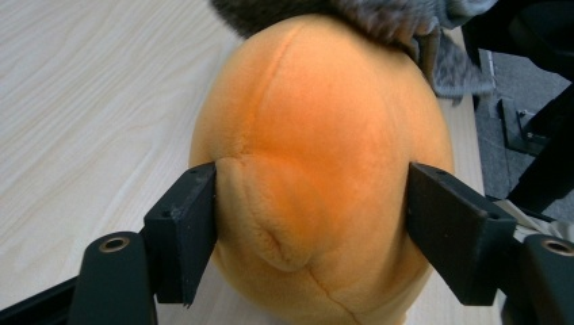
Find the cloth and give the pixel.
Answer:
(398,20)

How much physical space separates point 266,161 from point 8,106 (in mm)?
241

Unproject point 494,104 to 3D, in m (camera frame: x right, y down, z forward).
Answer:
(0.905, -0.252, 1.271)

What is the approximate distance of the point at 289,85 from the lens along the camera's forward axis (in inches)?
3.06

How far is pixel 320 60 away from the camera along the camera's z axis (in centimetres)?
8.2

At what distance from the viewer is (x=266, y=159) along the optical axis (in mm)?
78

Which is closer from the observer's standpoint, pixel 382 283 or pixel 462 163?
pixel 382 283

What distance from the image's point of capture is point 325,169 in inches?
3.04

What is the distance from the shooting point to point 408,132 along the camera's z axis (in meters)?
0.092

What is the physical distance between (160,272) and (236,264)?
0.086 feet

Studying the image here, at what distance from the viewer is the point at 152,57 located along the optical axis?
25.6cm

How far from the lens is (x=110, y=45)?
0.855 ft

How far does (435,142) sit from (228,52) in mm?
220

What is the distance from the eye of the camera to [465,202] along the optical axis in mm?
67

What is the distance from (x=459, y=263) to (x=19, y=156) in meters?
0.247

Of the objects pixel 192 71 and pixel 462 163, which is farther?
pixel 192 71

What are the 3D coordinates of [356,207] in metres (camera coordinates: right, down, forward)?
(0.018, 0.012, 0.078)
